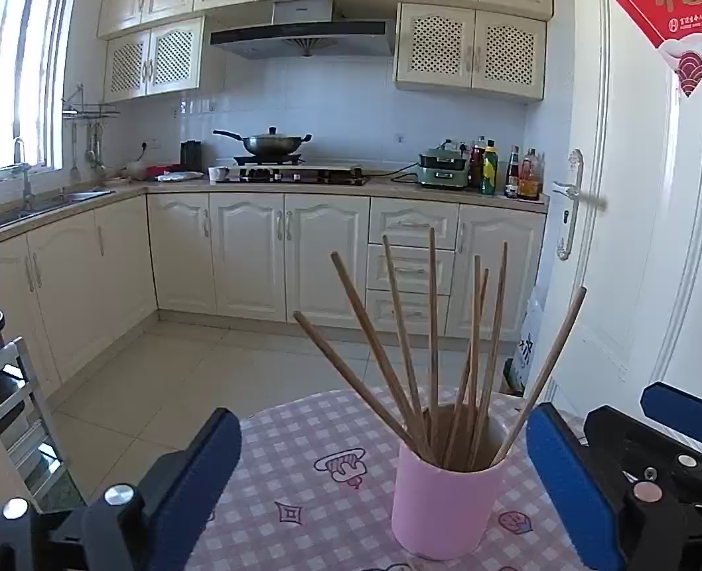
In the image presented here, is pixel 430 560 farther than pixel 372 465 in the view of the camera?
No

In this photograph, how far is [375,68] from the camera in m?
2.09

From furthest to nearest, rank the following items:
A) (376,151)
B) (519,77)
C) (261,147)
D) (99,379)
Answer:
1. (376,151)
2. (261,147)
3. (519,77)
4. (99,379)

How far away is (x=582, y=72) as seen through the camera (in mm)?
703

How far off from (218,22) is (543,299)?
87.60 inches

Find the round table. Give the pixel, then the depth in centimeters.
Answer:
[275,561], 26.6 centimeters

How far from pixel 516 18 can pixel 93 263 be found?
2.35 metres

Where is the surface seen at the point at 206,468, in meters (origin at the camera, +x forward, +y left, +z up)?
(0.095, 0.039, -0.047)

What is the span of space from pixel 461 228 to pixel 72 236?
172.8 centimetres

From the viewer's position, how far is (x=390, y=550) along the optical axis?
0.28m

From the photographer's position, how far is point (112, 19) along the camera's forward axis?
5.932 ft

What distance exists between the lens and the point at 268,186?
6.150 feet

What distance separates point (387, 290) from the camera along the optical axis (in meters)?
1.96

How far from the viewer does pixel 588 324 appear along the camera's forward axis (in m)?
0.73

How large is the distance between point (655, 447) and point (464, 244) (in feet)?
5.84

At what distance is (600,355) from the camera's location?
67.3 cm

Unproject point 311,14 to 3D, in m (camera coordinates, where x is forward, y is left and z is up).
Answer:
(1.733, 0.225, 1.362)

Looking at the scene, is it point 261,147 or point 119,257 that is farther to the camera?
point 261,147

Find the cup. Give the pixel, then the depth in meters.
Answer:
(447,512), 0.246 meters
